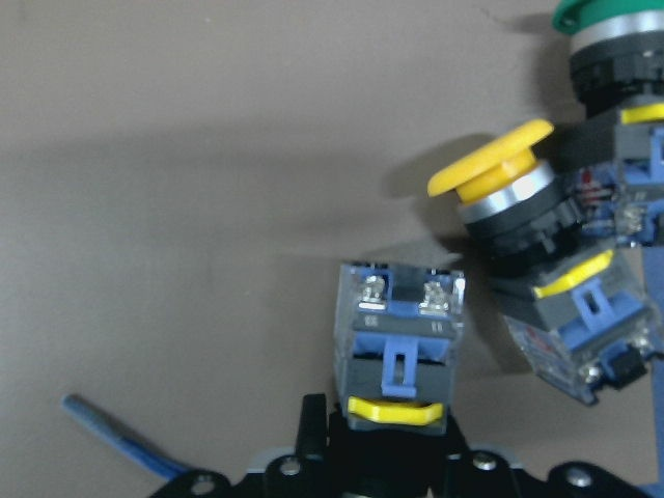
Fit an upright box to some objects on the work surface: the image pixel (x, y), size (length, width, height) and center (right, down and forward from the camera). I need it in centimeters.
- yellow push button switch: [507, 158], [3.4, 1.3, 3.6], [4.4, -2.3, 14.5] cm

